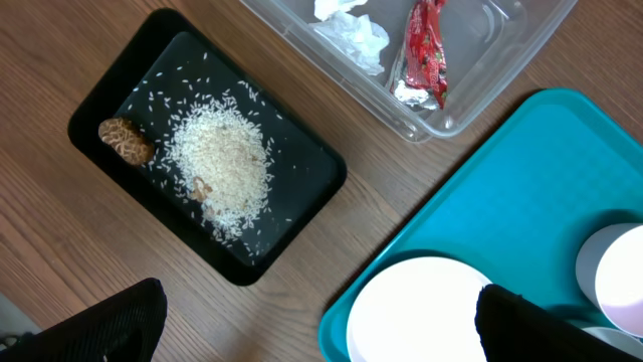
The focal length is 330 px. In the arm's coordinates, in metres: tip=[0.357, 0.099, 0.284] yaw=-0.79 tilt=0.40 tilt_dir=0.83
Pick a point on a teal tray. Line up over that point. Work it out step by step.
Teal tray: pixel (546, 186)
Spot straight below the gripper: (327, 196)
Offset right in the image ≈ 0.249 m
Offset up in the image ≈ 0.014 m
Image right, in the arm's axes = (cos(yaw), sin(yaw)) = (cos(-0.79), sin(-0.79)) = (0.704, -0.710)
Image up, in the arm's axes = (-sin(yaw), cos(yaw)) = (0.710, 0.704)
Move = offset right · image right + offset up · image up = 0.249 · (0.704, -0.710) + 0.014 · (0.710, 0.704) = (0.185, -0.167) m
Goal = tip + move = (0.357, 0.099) + (0.185, -0.167) = (0.542, -0.068) m
Distance to move = √(0.185² + (-0.167)²) = 0.249 m
Lined up before the move (within 0.02 m)? 0.249 ≥ 0.02, so no
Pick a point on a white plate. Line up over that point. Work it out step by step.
White plate: pixel (412, 318)
Spot straight below the gripper: (327, 196)
Offset right in the image ≈ 0.101 m
Offset up in the image ≈ -0.145 m
Image right, in the arm's axes = (cos(yaw), sin(yaw)) = (cos(-0.79), sin(-0.79)) = (0.704, -0.710)
Image up, in the arm's axes = (-sin(yaw), cos(yaw)) = (0.710, 0.704)
Move = offset right · image right + offset up · image up = 0.101 · (0.704, -0.710) + (-0.145) · (0.710, 0.704) = (-0.032, -0.174) m
Goal = tip + move = (0.357, 0.099) + (-0.032, -0.174) = (0.325, -0.075) m
Distance to move = √((-0.032)² + (-0.174)²) = 0.177 m
Lined up before the move (within 0.02 m)? 0.177 ≥ 0.02, so no
